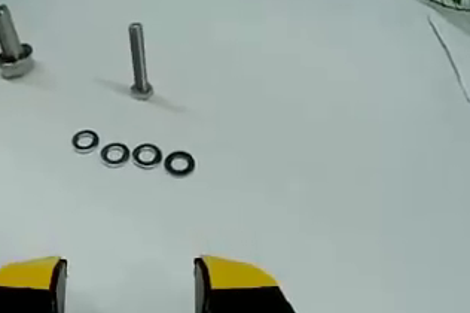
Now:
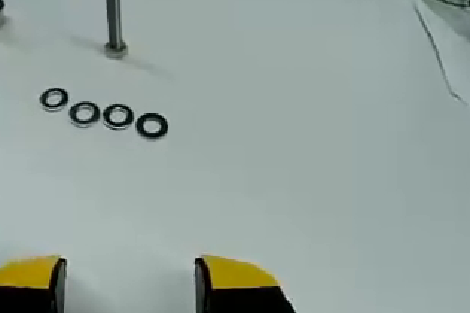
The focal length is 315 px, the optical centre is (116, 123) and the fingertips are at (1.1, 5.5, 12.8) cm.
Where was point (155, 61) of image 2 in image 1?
[181, 102]
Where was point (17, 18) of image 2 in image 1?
[44, 62]
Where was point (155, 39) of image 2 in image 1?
[179, 79]
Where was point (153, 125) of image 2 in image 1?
[181, 163]
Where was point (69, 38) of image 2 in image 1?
[96, 80]
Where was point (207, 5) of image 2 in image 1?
[227, 40]
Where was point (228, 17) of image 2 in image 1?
[248, 51]
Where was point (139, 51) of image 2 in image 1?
[163, 90]
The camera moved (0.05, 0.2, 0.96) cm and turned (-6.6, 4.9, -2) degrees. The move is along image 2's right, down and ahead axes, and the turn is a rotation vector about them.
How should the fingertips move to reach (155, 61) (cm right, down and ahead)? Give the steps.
Match in image 1: (181, 102)
Lens distortion: small
Without the rotation = (181, 102) rotated by (6.6, -4.9, 2) degrees = (155, 67)
Parallax in y = 67 - 61 = 6 px, too small to triangulate
Depth by eye ~ 22.6 cm
Right of the camera = (x - centre x) * depth / focal length = (155 - 116) * 22.6 / 315 = 2.8 cm
Down from the camera = (y - centre y) * depth / focal length = (61 - 123) * 22.6 / 315 = -4.4 cm
Offset = (right, down, depth) - fingertips = (2.8, -4.4, 22.6) - (1.1, 5.5, 12.8) = (1.7, -9.9, 9.8) cm
Would closing now pinch that exact spot? no
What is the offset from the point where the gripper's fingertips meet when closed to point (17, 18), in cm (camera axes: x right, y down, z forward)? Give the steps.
Match in image 1: (44, 62)
Lens distortion: too large to triangulate
Depth by eye ~ 27.2 cm
Right of the camera ~ -9.2 cm
Down from the camera ~ -9.8 cm
Offset = (right, down, depth) - fingertips = (-9.2, -9.8, 27.2) - (1.1, 5.5, 12.8) = (-10.3, -15.3, 14.4) cm
Would closing now pinch that exact spot? no
